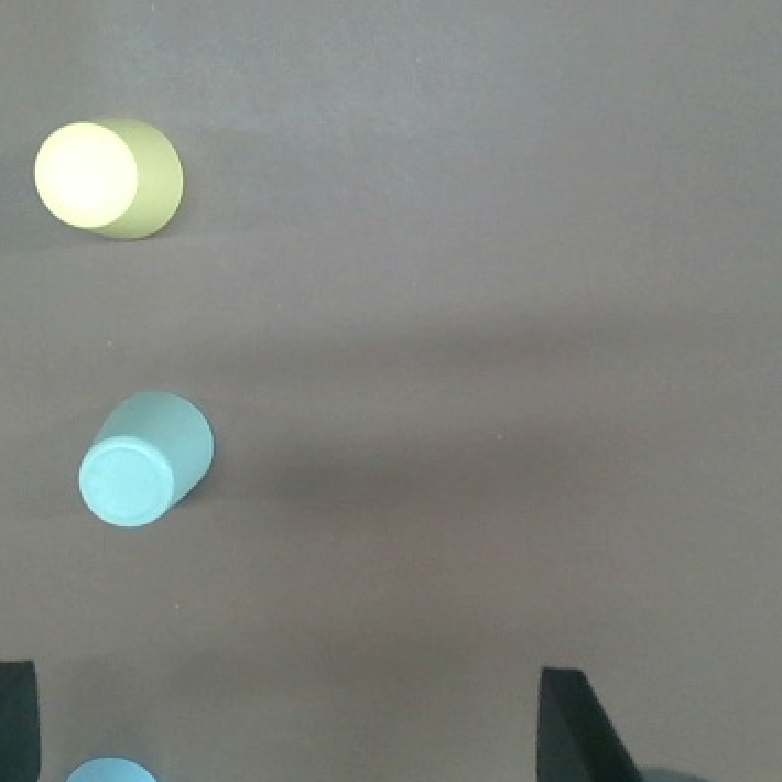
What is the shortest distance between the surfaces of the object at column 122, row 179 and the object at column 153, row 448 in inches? 4 inches
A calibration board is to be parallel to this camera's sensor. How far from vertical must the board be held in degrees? 78 degrees
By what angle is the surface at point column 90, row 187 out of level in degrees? 4 degrees
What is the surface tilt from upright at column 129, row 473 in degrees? 89 degrees
